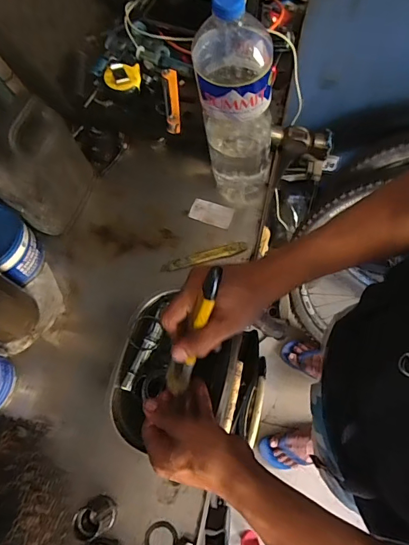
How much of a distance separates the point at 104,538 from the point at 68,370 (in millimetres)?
212

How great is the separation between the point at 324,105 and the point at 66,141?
71.5 cm

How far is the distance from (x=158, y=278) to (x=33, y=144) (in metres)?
0.248

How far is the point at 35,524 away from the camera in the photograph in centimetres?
51.1

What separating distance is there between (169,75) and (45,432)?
548 mm

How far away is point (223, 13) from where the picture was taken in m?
0.369

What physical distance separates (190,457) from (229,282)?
174mm

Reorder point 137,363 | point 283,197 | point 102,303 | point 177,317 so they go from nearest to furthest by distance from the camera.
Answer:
point 177,317 → point 137,363 → point 102,303 → point 283,197

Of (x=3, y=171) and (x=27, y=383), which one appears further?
(x=27, y=383)

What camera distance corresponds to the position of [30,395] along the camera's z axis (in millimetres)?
588

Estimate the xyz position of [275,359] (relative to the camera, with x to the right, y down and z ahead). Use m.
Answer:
(0.241, 0.292, 1.373)

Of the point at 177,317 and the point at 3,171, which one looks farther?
the point at 3,171

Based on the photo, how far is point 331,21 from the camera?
2.694ft

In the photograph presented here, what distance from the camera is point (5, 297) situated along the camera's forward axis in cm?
51.2

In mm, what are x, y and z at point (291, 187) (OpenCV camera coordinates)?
(274, -269, 1250)

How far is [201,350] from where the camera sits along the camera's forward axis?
41.5 centimetres

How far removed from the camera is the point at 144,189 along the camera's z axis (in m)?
0.681

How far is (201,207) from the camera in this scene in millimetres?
646

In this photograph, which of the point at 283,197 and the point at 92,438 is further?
the point at 283,197

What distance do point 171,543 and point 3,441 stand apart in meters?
0.245

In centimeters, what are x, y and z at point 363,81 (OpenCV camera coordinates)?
(38.9, -46.6, 94.3)

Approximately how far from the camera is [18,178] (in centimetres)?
51.9

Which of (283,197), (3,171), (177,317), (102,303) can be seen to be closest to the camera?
(177,317)
